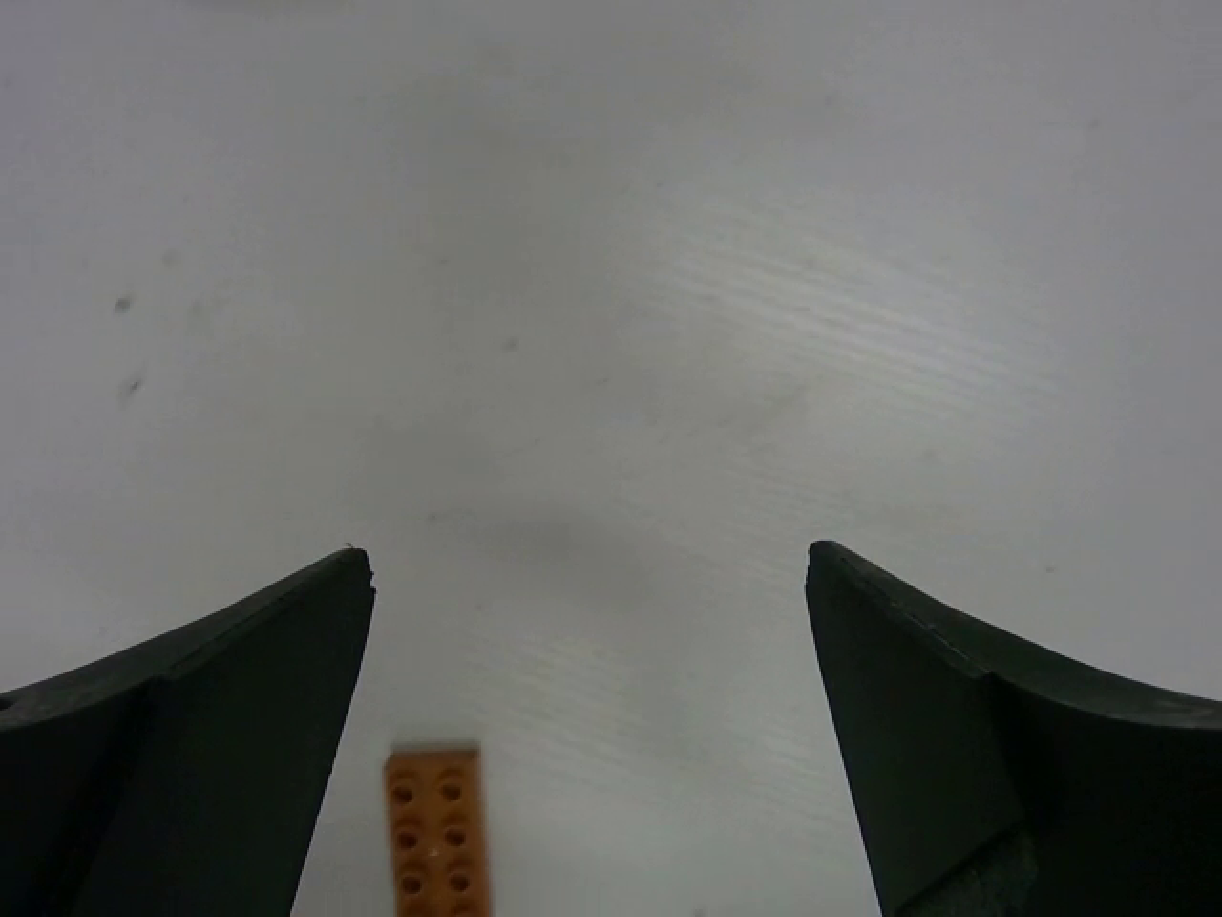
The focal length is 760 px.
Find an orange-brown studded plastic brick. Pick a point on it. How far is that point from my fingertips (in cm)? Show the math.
Where the fingertips would meet: pixel (588, 561), depth ≈ 14.9 cm
Orange-brown studded plastic brick: pixel (440, 854), depth ≈ 25.8 cm
Forward = object depth - fingertip depth = 25.8 - 14.9 = 10.9 cm
Right of the fingertips ≈ -5.5 cm
Down from the fingertips ≈ 11.5 cm
Total distance = sqrt(forward^2 + right^2 + down^2) = sqrt(10.9^2 + (-5.5)^2 + 11.5^2) = 16.8 cm
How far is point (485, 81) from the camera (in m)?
0.246
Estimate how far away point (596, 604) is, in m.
0.259
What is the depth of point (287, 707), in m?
0.110
